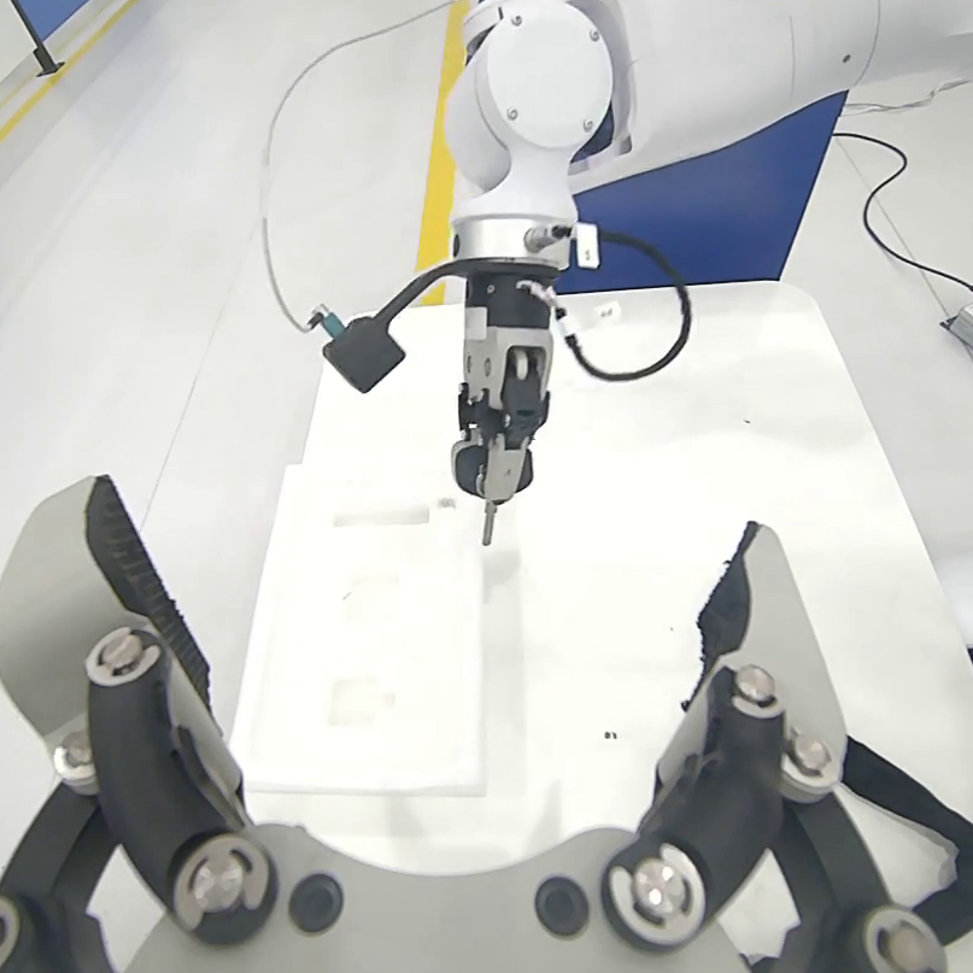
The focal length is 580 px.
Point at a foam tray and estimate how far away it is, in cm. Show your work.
Location: (384, 626)
Opposite edges: (357, 482), (357, 792)
Apparent size = 792 - 482 = 310 px
Physical size: about 27.9 cm
Distance = focal length * physical size / apparent size = 580 * 27.9 / 310 = 52.2 cm
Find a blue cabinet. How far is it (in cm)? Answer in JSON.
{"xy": [707, 201], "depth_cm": 68.1}
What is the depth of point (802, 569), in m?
0.501
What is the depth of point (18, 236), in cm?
227.4
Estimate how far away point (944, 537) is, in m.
1.102
